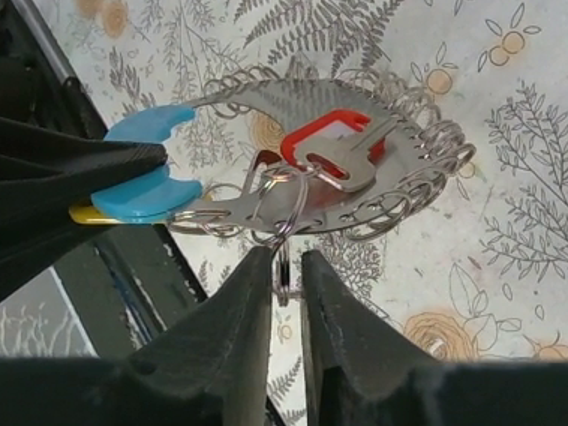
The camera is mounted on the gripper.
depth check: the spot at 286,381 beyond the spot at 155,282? Nope.
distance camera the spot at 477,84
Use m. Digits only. 0.258
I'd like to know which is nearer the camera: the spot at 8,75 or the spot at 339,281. spot at 339,281
